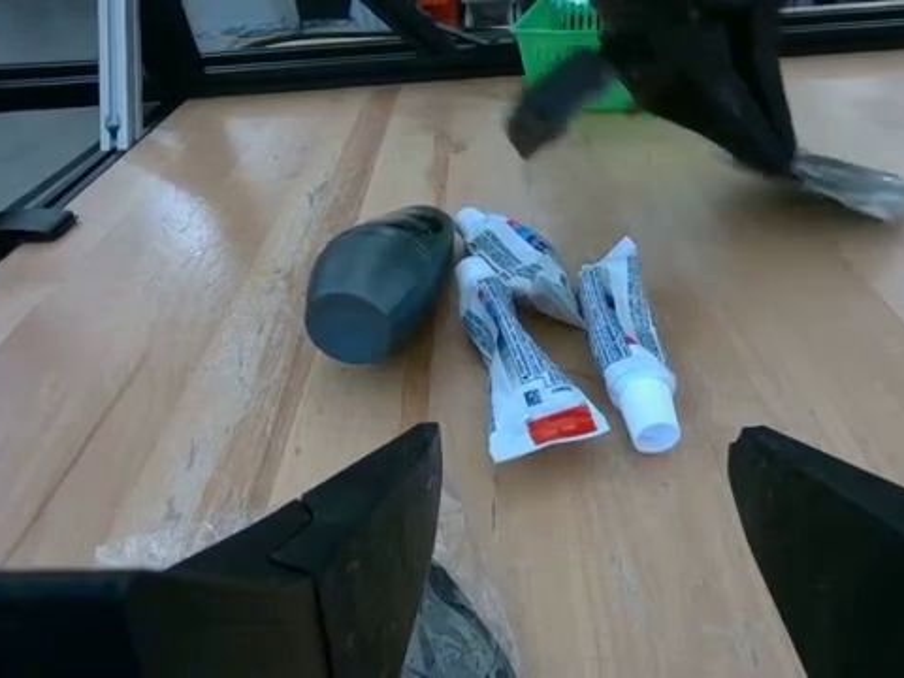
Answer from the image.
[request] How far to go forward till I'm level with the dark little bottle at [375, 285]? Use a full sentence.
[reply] Ignoring sideways offset, the dark little bottle at [375, 285] is ahead of the fingertips along the approach axis by 4.2 inches.
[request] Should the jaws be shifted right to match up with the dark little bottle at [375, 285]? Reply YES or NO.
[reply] NO
